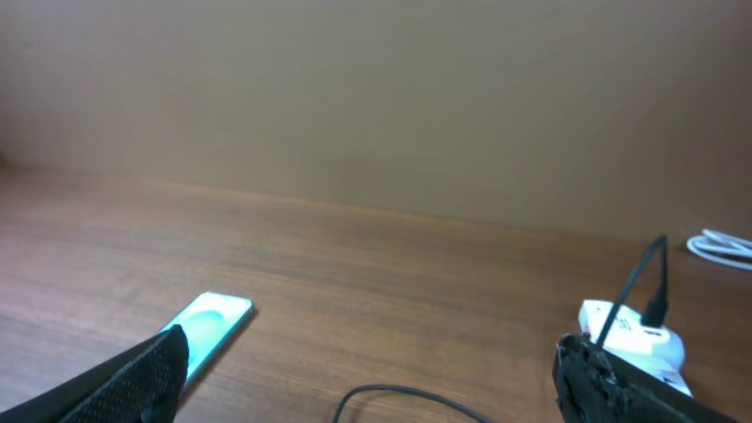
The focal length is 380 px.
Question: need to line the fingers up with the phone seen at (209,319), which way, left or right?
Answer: Left

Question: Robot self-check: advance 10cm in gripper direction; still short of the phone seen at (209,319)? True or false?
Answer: True

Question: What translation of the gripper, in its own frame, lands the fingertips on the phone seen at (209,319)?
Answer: Left 16.9cm, then down 19.3cm, then forward 23.6cm

